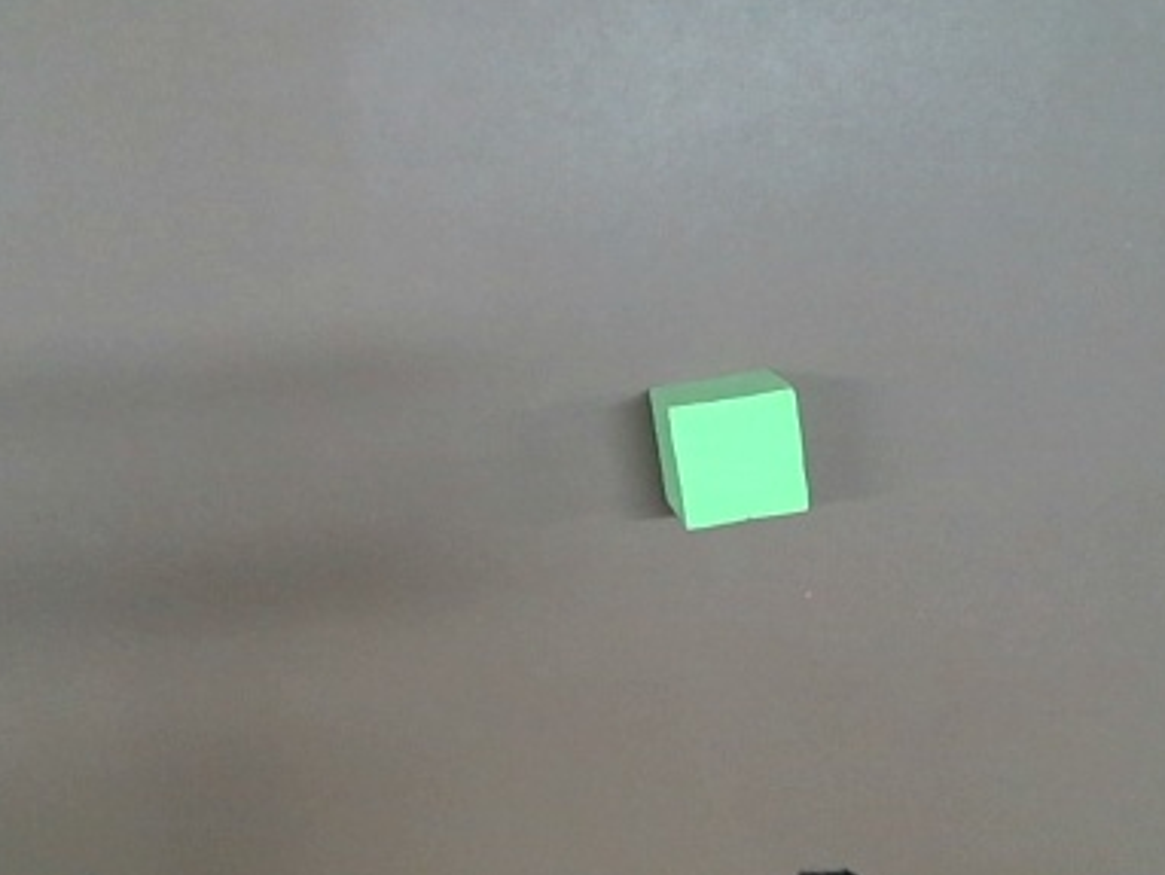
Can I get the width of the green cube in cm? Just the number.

6.5

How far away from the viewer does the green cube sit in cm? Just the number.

54.4

